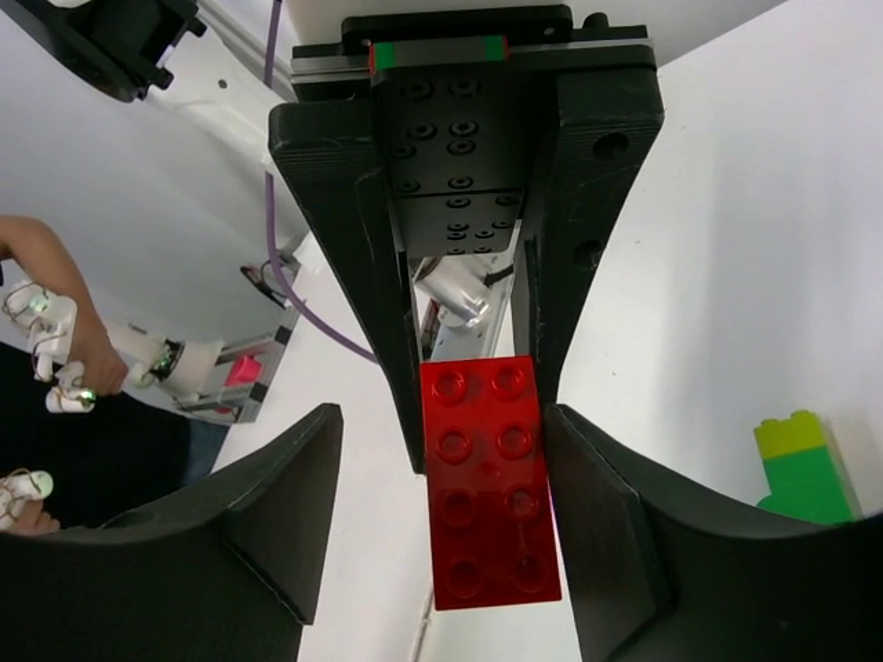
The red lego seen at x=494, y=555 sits 3.8 cm from the gripper's fingertips.
